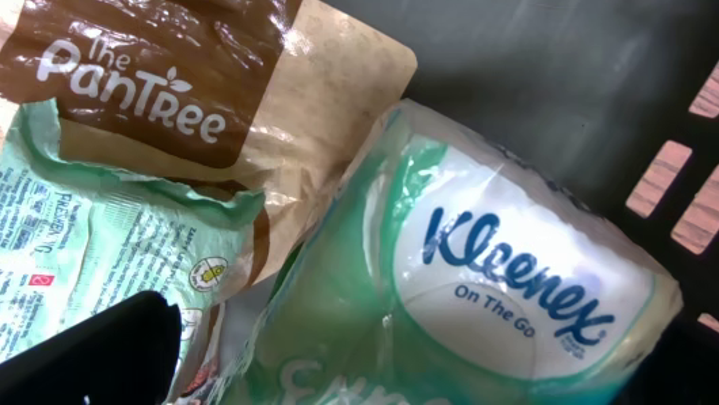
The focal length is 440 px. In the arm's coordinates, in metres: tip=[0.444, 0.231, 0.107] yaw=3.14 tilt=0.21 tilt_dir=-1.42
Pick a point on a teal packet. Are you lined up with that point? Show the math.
Teal packet: pixel (88, 234)
Spot straight below the gripper: (388, 196)
Gap right in the picture ≈ -0.084 m
Gap up in the picture ≈ 0.005 m, ignoring height (the point only appears below the landing spot because of the viewpoint)
Picture right, in the arm's axes = (cos(yaw), sin(yaw)) = (cos(3.14), sin(3.14)) = (-1.000, 0.002)
Picture up, in the arm's axes = (-sin(yaw), cos(yaw)) = (-0.002, -1.000)
Move = gap right × picture right + gap up × picture up = -0.084 × (-1.000, 0.002) + 0.005 × (-0.002, -1.000) = (0.084, -0.005) m
Goal = tip + move = (0.444, 0.231) + (0.084, -0.005) = (0.528, 0.226) m
Distance to move = √(0.084² + (-0.005)²) = 0.084 m
Lined up (within 0.02 m)? 0.084 ≥ 0.02, so no
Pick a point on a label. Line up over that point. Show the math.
Label: pixel (525, 298)
Spot straight below the gripper: (388, 196)
Gap right in the picture ≈ 0.023 m
Gap up in the picture ≈ 0.021 m, ignoring height (the point only appears below the landing spot because of the viewpoint)
Picture right, in the arm's axes = (cos(yaw), sin(yaw)) = (cos(3.14), sin(3.14)) = (-1.000, 0.002)
Picture up, in the arm's axes = (-sin(yaw), cos(yaw)) = (-0.002, -1.000)
Move = gap right × picture right + gap up × picture up = 0.023 × (-1.000, 0.002) + 0.021 × (-0.002, -1.000) = (-0.023, -0.021) m
Goal = tip + move = (0.444, 0.231) + (-0.023, -0.021) = (0.421, 0.210) m
Distance to move = √((-0.023)² + (-0.021)²) = 0.031 m
Lined up already (within 0.02 m)? 0.031 ≥ 0.02, so no
